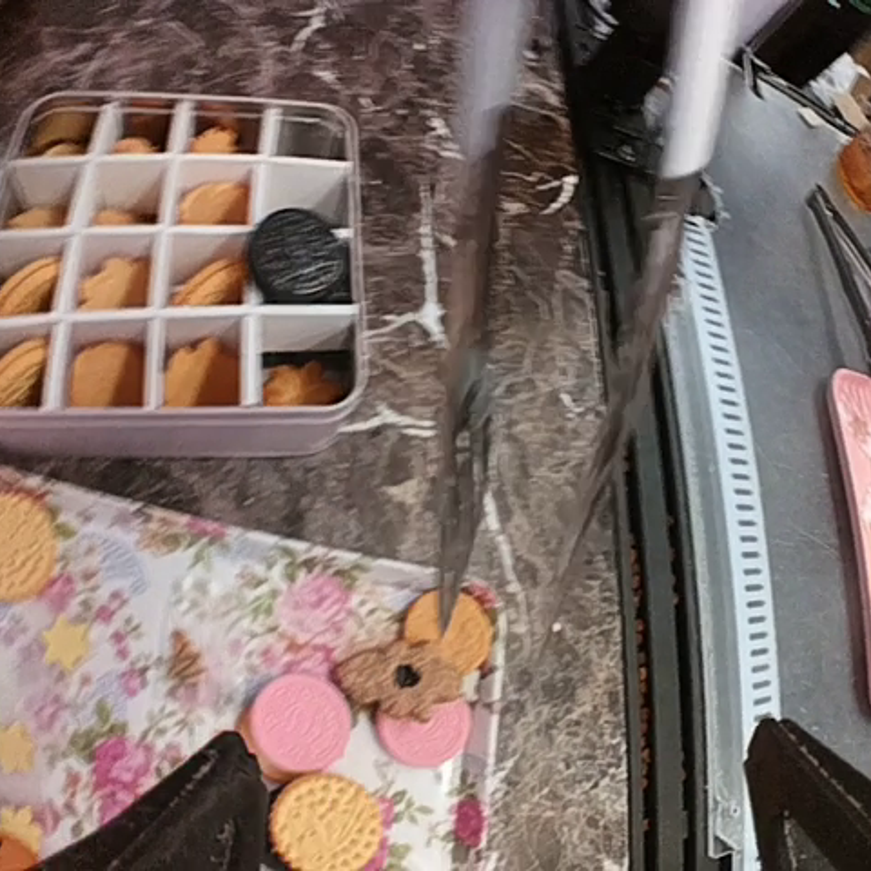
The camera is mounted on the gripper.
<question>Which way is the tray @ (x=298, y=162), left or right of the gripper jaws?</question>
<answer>Hmm, left.</answer>
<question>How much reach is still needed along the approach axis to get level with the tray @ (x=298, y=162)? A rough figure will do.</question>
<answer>Looks like 25 centimeters.</answer>
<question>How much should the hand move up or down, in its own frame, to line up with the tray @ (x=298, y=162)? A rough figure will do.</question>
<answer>It's 10 centimeters up in the gripper's frame.</answer>
